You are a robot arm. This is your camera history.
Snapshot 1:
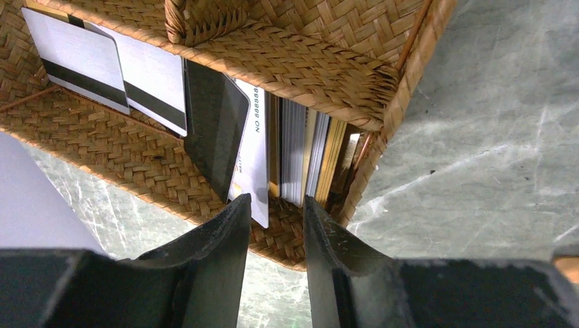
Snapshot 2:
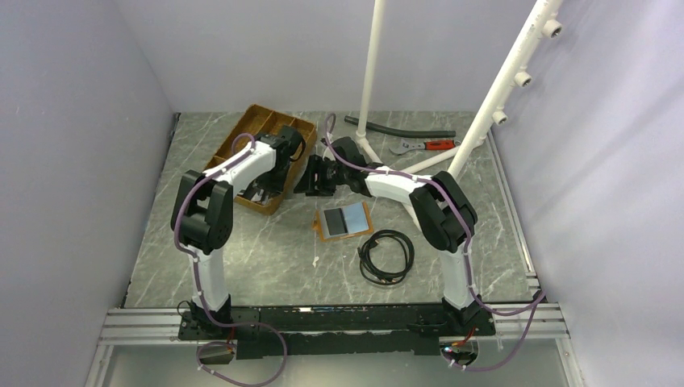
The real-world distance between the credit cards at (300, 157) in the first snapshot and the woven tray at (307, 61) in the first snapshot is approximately 2.0 in.
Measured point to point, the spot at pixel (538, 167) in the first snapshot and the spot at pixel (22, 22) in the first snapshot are 13.3 in apart.
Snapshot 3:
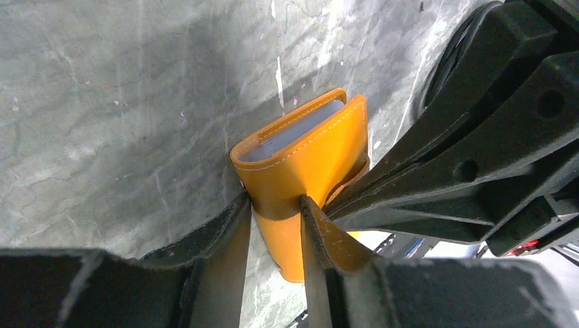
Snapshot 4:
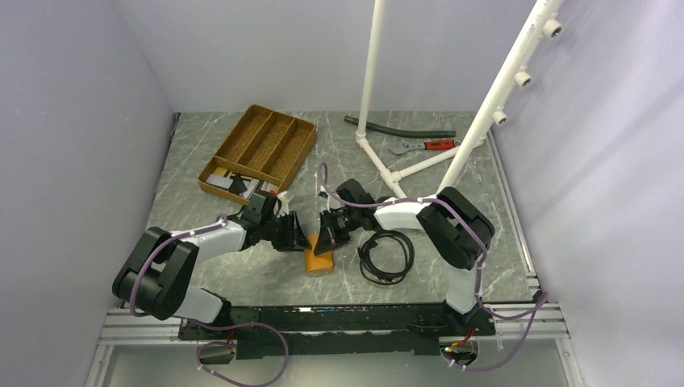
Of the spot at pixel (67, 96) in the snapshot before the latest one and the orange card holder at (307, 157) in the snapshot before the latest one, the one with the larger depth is the orange card holder at (307, 157) in the snapshot before the latest one.
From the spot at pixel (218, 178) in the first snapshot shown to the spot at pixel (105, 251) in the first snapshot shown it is 14.1 in.
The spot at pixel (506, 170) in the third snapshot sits 3.8 in from the camera.
